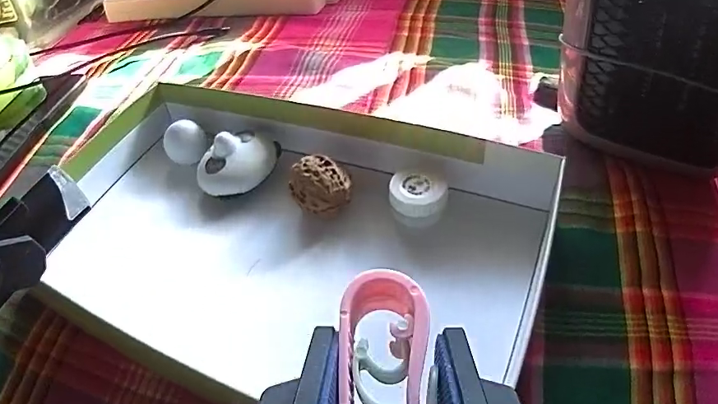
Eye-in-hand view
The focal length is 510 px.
Would the white ball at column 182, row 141 sit on the left once the photo is rotated through 180 degrees? no
From the camera's view, to catch the walnut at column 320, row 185 before it topples sideways into the white ball, put the support on its right or left side? left
Does reaching the pink curved plastic clip with the camera take a longer move than reaching the white ball? no
